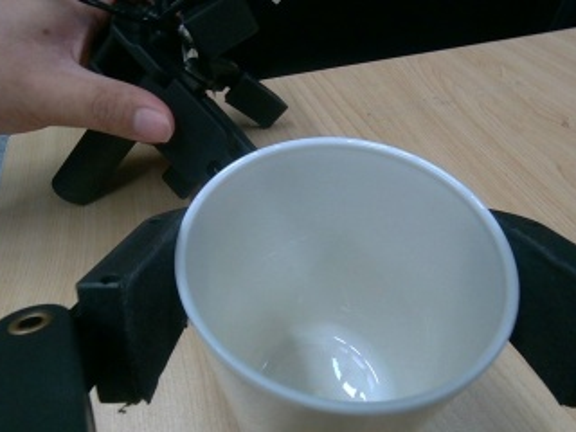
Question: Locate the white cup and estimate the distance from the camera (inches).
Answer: <348, 288>, 5 inches

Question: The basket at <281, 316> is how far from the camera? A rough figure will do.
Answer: Can't see any basket.

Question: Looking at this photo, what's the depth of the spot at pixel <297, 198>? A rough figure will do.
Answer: Approximately 4 inches.

